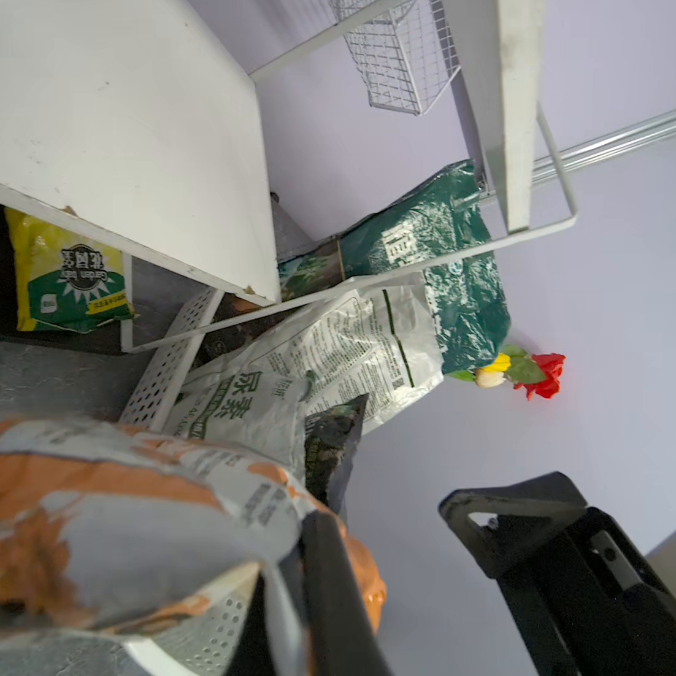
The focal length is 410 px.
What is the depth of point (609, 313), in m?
0.68
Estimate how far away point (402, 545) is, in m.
0.71
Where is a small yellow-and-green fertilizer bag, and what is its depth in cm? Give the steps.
Pixel: (70, 275)
Endpoints: (16, 273), (122, 262)
Apparent size = √((122 - 16)² + (273 - 262)²) = 107 px
Real size ≈ 8.8 cm
Depth = focal length × real size / apparent size = 410 × 8.8 / 107 = 33.7 cm
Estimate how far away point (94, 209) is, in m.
0.18
